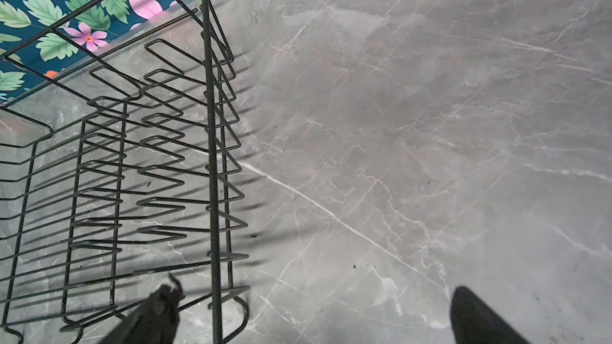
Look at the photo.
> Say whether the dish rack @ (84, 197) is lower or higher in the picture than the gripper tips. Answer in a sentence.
The dish rack @ (84, 197) is higher in the picture.
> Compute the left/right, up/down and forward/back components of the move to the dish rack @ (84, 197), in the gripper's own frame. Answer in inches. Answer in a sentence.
The fingertips will meet the dish rack @ (84, 197) after a gripper-frame move of 11.9 inches to the left, 6.3 inches down and 10.1 inches forward.
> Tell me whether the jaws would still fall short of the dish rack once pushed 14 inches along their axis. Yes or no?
No
